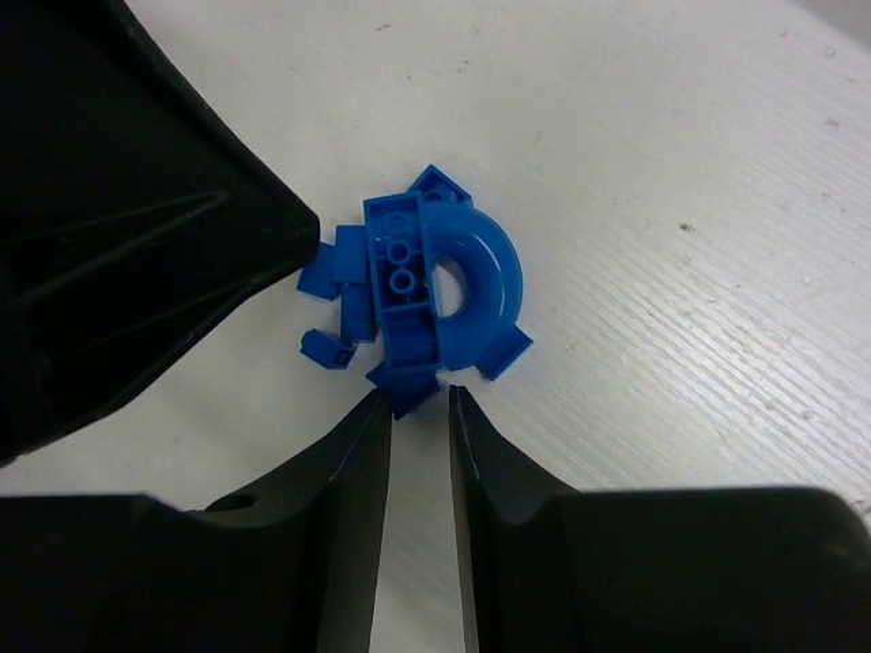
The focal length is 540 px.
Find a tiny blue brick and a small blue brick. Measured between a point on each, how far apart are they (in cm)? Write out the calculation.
Tiny blue brick: at (321, 346), depth: about 15.7 cm
Small blue brick: at (351, 252), depth: about 14.7 cm
Gap in the image plane: about 2.8 cm
Depth gap = 15.7 - 14.7 = 1.0 cm
Distance = sqrt(gap in the image plane^2 + depth gap^2) = sqrt(2.8^2 + 1.0^2) = 3.0 cm
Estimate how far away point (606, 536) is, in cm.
3.2
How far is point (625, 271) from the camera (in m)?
0.152
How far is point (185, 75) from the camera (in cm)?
17.6
